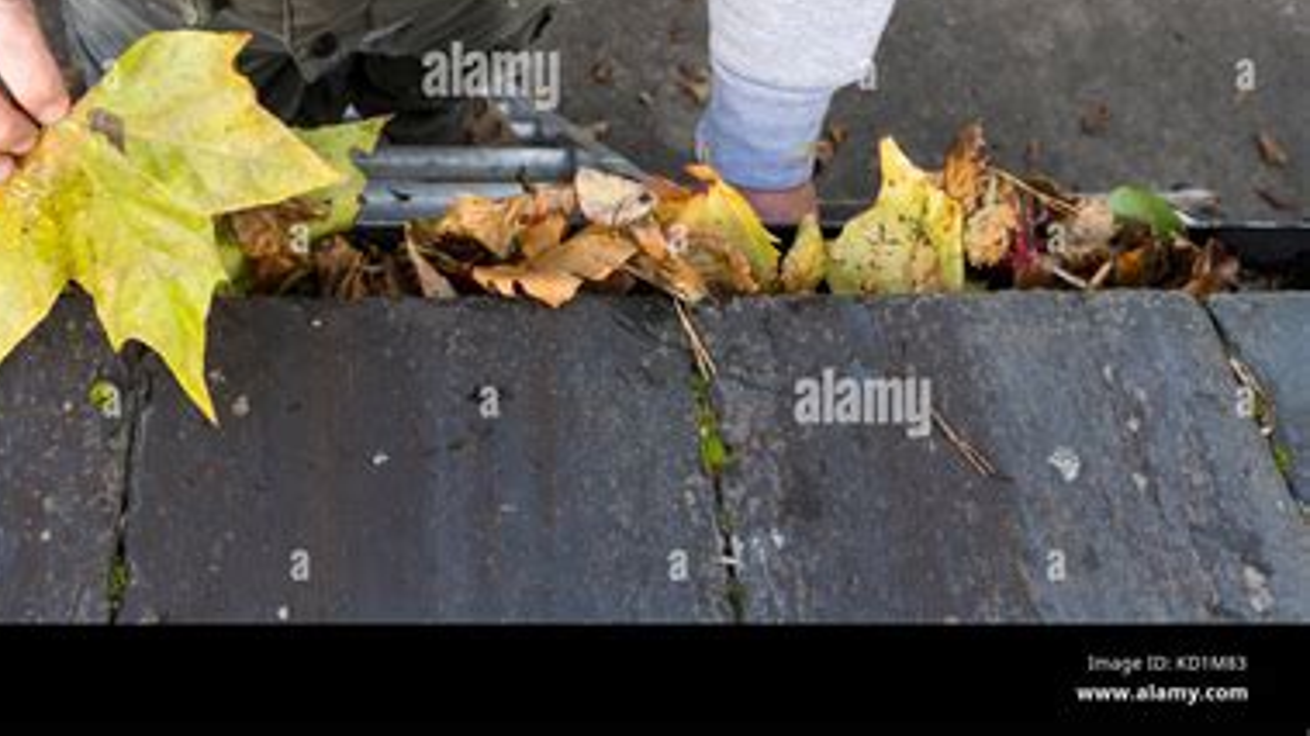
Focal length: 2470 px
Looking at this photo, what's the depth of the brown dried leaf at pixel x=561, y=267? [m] 1.180 m
